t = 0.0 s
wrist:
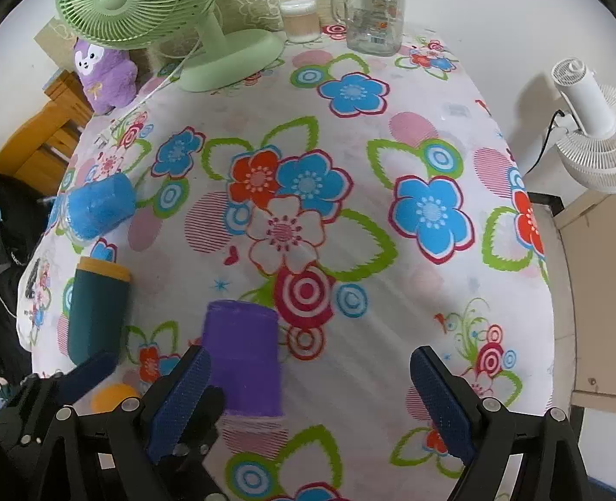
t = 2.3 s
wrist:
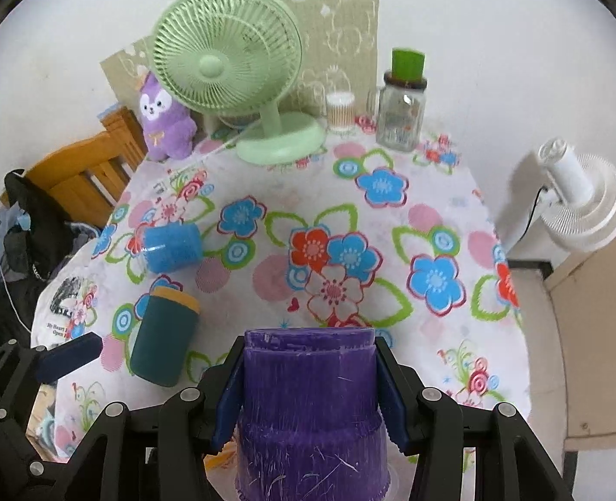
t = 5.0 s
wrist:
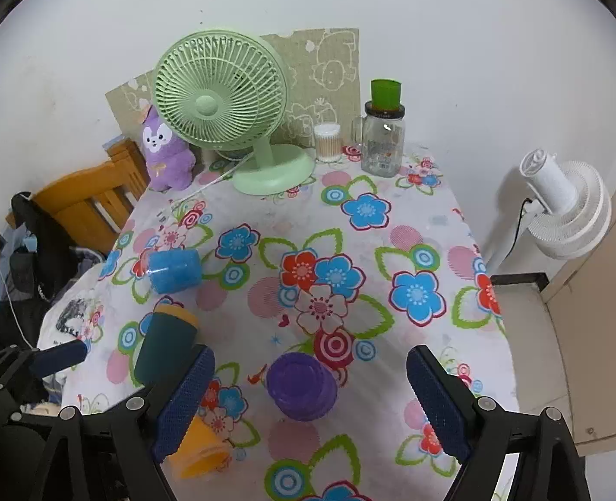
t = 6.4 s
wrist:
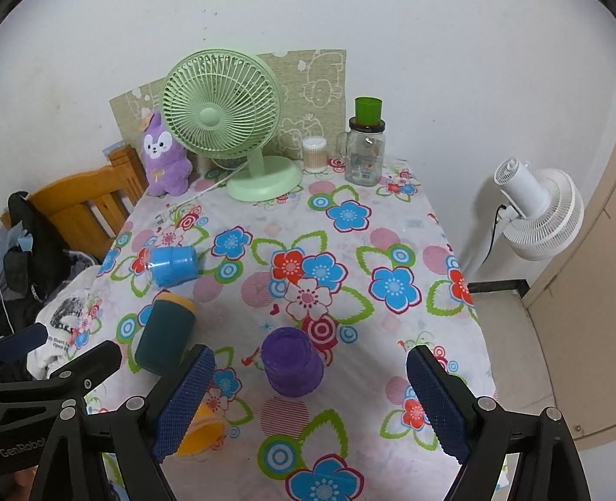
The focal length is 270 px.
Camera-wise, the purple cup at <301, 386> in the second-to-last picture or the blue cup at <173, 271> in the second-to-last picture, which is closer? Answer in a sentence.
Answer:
Looking at the purple cup at <301, 386> in the second-to-last picture and the blue cup at <173, 271> in the second-to-last picture, the camera sits closer to the purple cup.
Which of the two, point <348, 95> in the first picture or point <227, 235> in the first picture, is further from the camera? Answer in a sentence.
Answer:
Of the two, point <348, 95> in the first picture and point <227, 235> in the first picture, the farther is point <348, 95> in the first picture.
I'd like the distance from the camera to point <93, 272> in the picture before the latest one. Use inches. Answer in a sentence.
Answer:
From where the picture was taken, point <93, 272> in the picture before the latest one is about 24.7 in away.
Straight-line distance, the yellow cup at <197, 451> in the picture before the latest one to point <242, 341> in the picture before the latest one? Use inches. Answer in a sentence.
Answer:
The straight-line distance between the yellow cup at <197, 451> in the picture before the latest one and point <242, 341> in the picture before the latest one is 6.2 in.
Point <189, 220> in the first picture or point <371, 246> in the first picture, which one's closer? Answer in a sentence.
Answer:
Of the two, point <371, 246> in the first picture and point <189, 220> in the first picture, the one nearest the camera is point <371, 246> in the first picture.
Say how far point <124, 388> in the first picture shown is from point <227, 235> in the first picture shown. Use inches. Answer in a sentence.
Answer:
The vector from point <124, 388> in the first picture shown to point <227, 235> in the first picture shown has a length of 7.0 in.
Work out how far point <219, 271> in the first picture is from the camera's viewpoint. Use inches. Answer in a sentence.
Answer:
The scene depth at point <219, 271> in the first picture is 8.9 in.
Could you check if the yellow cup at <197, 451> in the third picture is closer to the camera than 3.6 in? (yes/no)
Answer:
no
